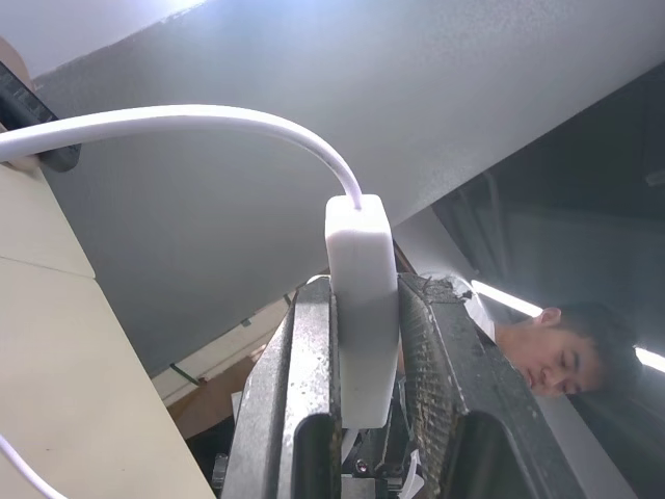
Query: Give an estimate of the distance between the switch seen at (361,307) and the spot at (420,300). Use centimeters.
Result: ~2 centimeters
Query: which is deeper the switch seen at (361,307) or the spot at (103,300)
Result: Looks like the spot at (103,300).
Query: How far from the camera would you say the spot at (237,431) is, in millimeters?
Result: Maybe 61 millimeters.
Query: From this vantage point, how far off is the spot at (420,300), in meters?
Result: It's roughly 0.08 meters from the lens.
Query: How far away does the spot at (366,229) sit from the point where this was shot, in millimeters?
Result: About 93 millimeters.
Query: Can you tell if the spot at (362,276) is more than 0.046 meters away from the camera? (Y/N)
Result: Y.
